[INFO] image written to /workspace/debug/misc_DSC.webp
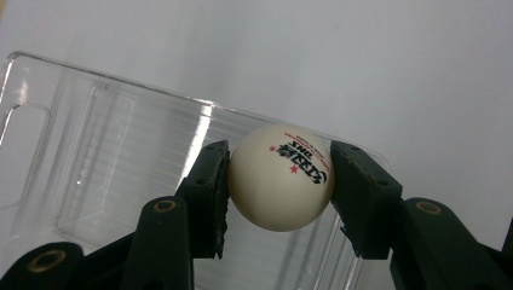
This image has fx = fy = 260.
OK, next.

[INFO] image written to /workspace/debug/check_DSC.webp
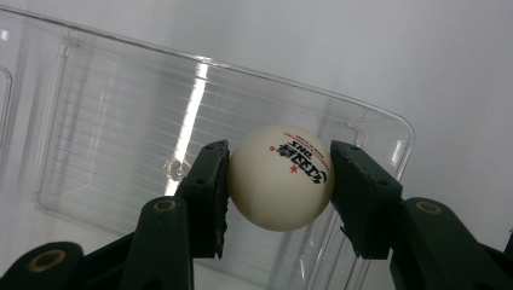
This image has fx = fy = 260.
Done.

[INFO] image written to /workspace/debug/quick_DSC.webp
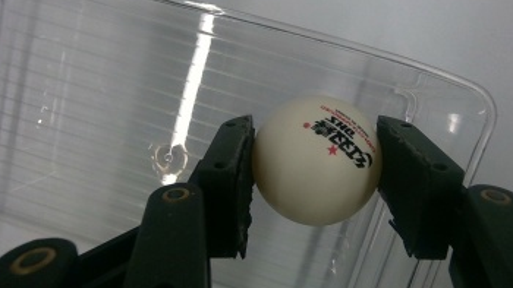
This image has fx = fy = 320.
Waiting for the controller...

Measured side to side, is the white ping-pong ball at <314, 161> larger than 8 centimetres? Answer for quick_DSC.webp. No.
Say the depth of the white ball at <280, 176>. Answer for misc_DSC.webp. About 7.1 centimetres.
